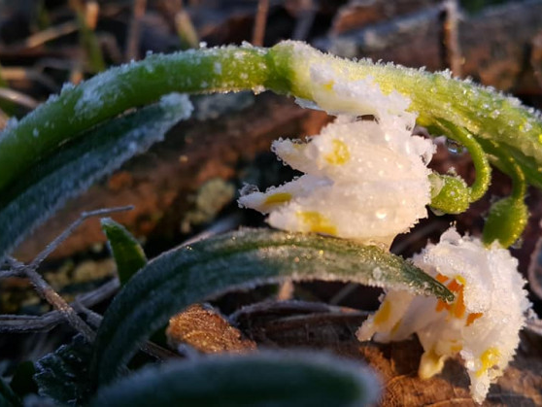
- How far does the camera sit from the dry stick seen at <49, 288> in cm? No need to be exact. Digits only.
= 12
- How far does the camera sit from the green leaf seen at <240, 273> in cm? No need to be exact. Digits only.
= 10
- How far does the camera sit from pixel <475, 281> in cm? No need to be exact. Digits only.
= 12
- How far does the camera sit from the green stem seen at <478, 165> in cm? No need to be exact. Digits only.
= 12
- How far does the camera sit from the curved green stem seen at <507, 207> in cm? No need to be exact. Digits only.
= 12
- How far does the camera sit from pixel <392, 194> in cm? No need to be exact. Digits only.
= 11
- From this vantage point, how far off is pixel <140, 285> in cm? No need to be exact. Digits only.
= 11
- What is the depth value of pixel <469, 118> in cm? No need to be exact. Digits only.
= 12
